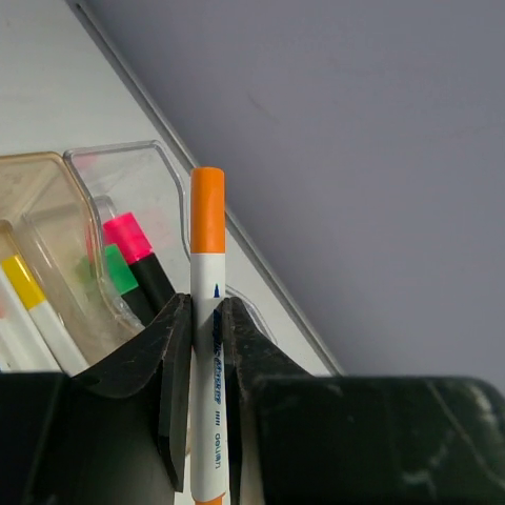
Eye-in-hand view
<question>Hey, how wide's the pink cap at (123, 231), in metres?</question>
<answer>Something like 0.021 m.</answer>
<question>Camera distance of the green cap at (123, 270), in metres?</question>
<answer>Somewhere near 0.268 m.</answer>
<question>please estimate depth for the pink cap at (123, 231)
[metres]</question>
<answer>About 0.282 m.</answer>
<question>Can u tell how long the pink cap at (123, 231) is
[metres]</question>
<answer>around 0.034 m</answer>
